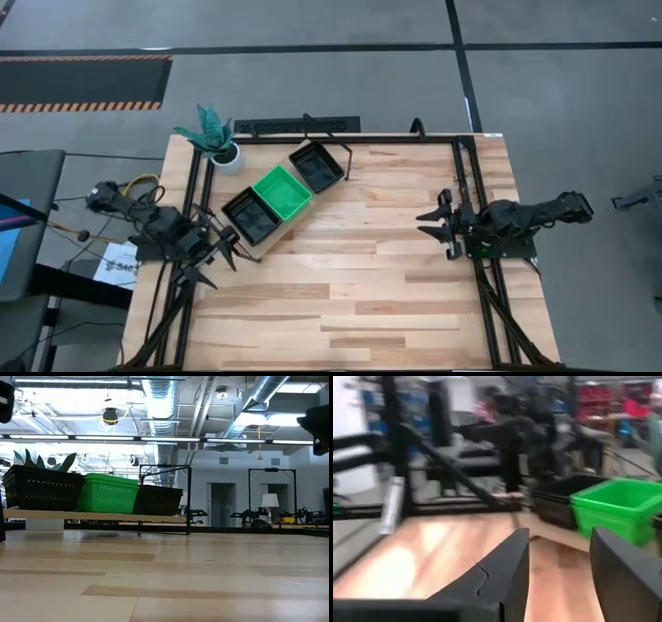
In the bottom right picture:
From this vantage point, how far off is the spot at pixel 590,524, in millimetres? 472 mm.
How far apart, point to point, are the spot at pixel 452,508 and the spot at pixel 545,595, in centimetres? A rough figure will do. 44 cm.
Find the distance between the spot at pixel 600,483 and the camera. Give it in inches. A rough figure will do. 24 in.
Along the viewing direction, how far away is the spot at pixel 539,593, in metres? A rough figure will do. 0.41 m.
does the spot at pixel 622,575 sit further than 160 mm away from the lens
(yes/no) No.
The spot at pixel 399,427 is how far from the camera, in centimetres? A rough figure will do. 76 cm.
